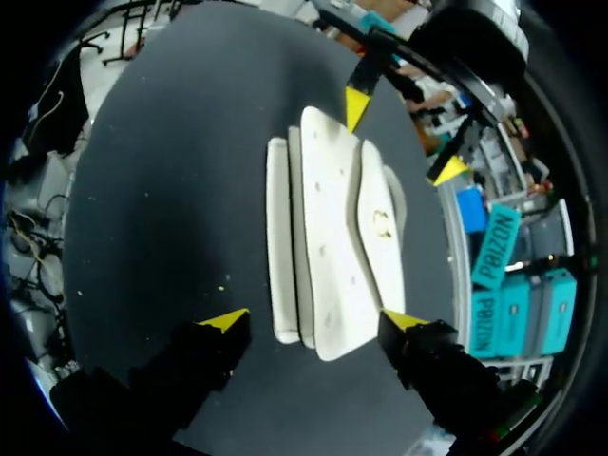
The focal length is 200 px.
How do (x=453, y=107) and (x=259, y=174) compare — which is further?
(x=453, y=107)

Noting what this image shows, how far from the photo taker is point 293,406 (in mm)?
144

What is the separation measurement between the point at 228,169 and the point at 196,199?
0.130ft

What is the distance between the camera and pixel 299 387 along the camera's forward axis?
154 mm

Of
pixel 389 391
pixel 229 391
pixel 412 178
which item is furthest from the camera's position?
pixel 412 178

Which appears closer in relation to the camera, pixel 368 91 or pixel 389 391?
pixel 368 91

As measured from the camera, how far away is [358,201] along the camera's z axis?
16.2 centimetres

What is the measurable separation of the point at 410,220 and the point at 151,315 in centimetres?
38.7

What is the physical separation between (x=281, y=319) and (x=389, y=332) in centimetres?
9.7

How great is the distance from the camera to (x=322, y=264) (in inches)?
5.21

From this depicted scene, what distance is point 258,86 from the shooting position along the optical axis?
0.193m

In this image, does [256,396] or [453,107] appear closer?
[256,396]

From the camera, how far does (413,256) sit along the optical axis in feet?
1.055

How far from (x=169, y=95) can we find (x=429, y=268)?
0.496 m

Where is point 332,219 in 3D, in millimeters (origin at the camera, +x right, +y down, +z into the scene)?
(13, -12, 146)

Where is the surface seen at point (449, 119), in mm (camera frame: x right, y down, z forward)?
(1994, -1723, 2094)

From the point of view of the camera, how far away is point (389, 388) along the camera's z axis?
9.12 inches

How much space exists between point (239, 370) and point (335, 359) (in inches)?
4.09

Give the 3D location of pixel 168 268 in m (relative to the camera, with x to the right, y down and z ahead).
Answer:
(-0.104, 0.023, 0.116)

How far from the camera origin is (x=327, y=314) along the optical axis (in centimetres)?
12.5

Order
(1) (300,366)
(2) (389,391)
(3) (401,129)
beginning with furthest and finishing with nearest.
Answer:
(3) (401,129)
(2) (389,391)
(1) (300,366)

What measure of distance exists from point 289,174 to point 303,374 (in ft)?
0.643

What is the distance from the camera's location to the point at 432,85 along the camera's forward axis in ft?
3.881
